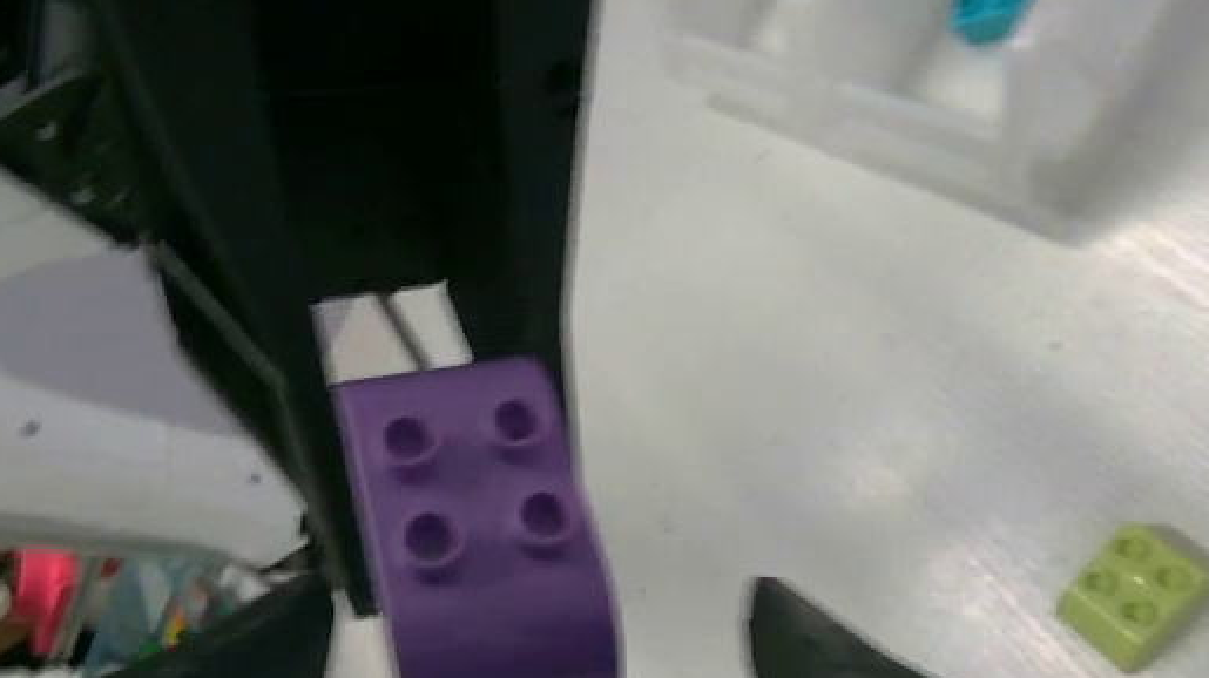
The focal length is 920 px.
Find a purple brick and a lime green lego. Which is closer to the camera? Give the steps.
Purple brick: at (487, 564), depth ~ 13.1 cm
Lime green lego: at (1144, 590), depth ~ 32.1 cm
Compare the depths: 13.1 < 32.1
Closer: purple brick
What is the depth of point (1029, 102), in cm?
33.3
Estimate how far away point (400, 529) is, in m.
0.131
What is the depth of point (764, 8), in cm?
51.3
